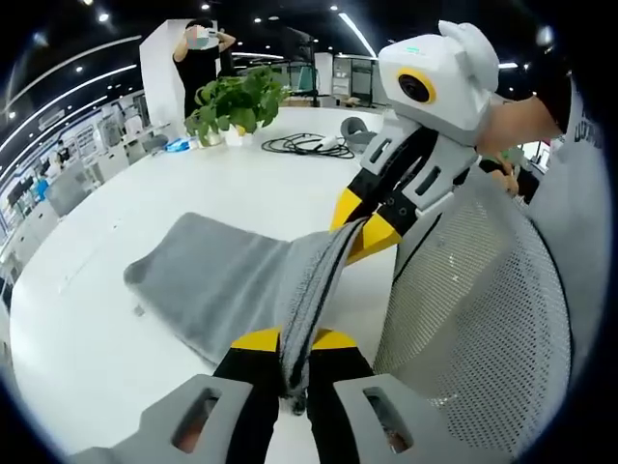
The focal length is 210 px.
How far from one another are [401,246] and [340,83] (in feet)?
21.617

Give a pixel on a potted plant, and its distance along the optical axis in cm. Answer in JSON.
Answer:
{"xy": [237, 104], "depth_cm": 55.1}

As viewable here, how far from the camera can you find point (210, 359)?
0.572ft

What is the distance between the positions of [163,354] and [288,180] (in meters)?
0.422

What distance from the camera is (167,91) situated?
2.068 m

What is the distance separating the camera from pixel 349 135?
0.598 metres

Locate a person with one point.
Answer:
[198, 58]

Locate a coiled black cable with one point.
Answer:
[309,145]

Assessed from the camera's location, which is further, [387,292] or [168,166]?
[168,166]

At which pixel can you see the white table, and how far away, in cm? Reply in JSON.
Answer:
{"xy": [145, 193], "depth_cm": 47.6}

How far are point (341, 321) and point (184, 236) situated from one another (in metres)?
0.282

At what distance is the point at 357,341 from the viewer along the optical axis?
196 millimetres

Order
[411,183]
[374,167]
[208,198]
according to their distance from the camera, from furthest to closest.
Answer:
[208,198] > [374,167] > [411,183]

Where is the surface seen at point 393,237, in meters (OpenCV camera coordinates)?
(0.064, 0.002, 0.132)

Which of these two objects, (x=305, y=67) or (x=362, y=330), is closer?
(x=362, y=330)

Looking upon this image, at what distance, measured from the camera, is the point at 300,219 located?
1.163ft

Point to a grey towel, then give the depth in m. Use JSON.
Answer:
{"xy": [217, 279], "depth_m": 0.246}

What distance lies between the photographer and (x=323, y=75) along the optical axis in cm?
470.1

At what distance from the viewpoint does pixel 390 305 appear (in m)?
0.230

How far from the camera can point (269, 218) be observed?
358 millimetres

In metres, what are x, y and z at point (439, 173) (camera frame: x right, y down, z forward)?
(0.097, -0.043, 0.115)

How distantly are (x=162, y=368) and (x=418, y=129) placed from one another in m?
0.350
